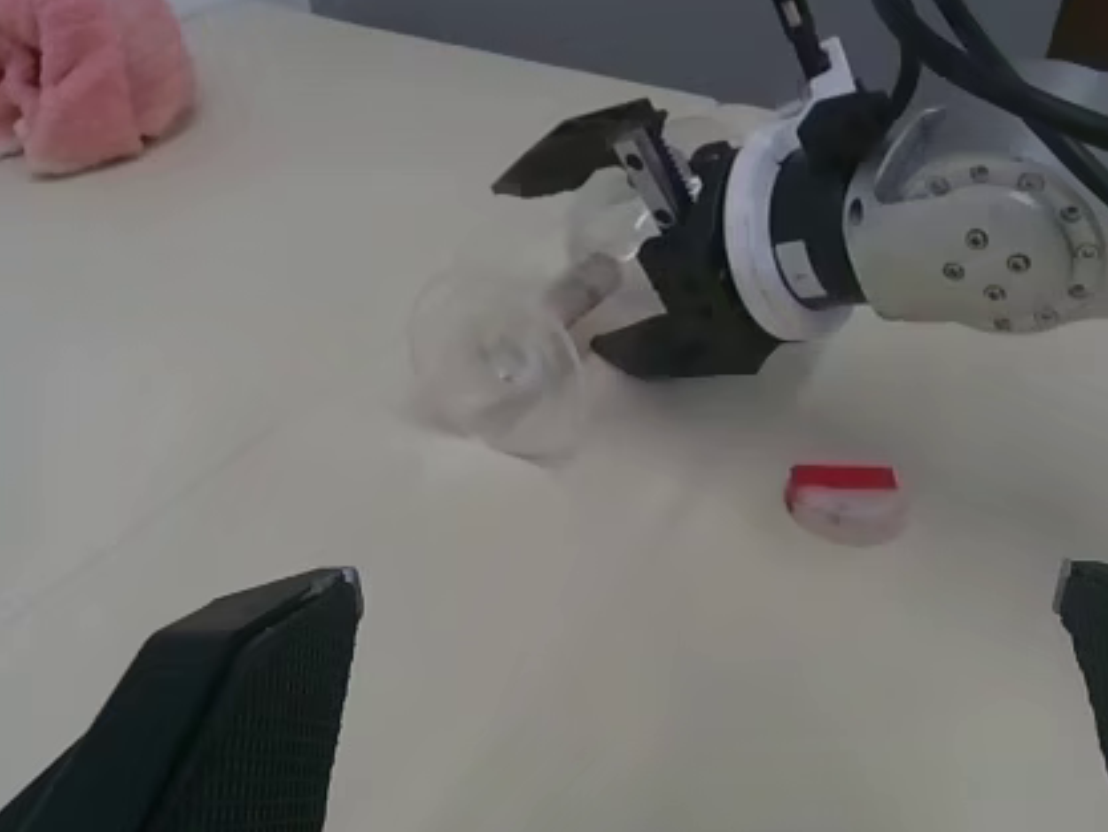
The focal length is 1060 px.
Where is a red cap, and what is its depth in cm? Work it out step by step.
Pixel: (846, 495)
Endpoints: (785, 505), (904, 505)
Apparent size = 904 - 785 = 119 px
Actual size ≈ 3.7 cm
Distance = focal length * actual size / apparent size = 1060 * 3.7 / 119 = 33.0 cm
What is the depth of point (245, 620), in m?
0.08
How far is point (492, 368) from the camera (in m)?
0.39
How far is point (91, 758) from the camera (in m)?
0.07
